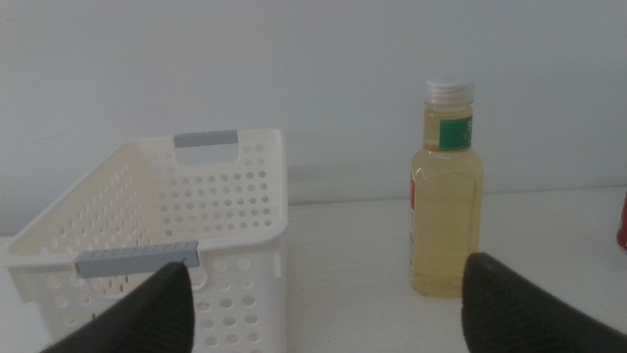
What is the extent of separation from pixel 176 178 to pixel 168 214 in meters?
0.047

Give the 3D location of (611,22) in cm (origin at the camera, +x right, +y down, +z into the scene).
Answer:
(36.5, -19.5, 55.1)

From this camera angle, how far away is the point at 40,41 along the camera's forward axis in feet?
1.795

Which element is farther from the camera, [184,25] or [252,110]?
[252,110]

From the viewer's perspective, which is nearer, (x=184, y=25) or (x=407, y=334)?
(x=407, y=334)

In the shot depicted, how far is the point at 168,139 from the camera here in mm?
492

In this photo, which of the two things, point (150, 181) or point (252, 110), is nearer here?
point (150, 181)

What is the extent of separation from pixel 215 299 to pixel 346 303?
0.180 metres

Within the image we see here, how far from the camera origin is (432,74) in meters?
0.579

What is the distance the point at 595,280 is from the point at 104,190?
1.580ft

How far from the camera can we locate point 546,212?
576 millimetres

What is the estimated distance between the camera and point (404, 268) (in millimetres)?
484

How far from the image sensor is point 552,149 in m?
0.620

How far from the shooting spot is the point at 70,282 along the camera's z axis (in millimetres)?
273

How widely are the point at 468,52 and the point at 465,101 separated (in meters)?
0.253

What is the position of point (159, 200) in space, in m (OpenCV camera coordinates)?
(-0.185, 0.025, 0.516)

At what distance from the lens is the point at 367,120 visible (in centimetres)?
60.4
